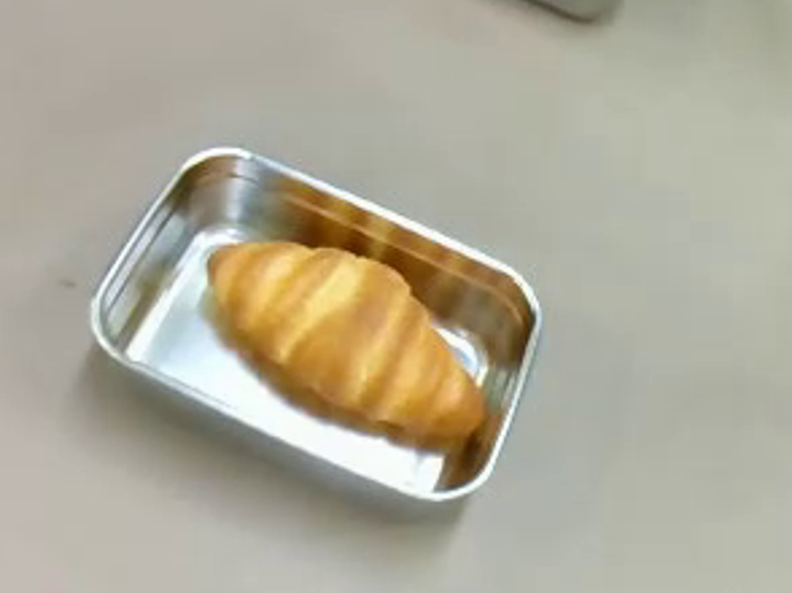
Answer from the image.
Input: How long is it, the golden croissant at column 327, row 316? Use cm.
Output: 12.6 cm end to end.
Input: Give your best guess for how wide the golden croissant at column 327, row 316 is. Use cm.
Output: Somewhere near 7.0 cm.
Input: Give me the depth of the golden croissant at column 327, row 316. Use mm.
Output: Around 437 mm.
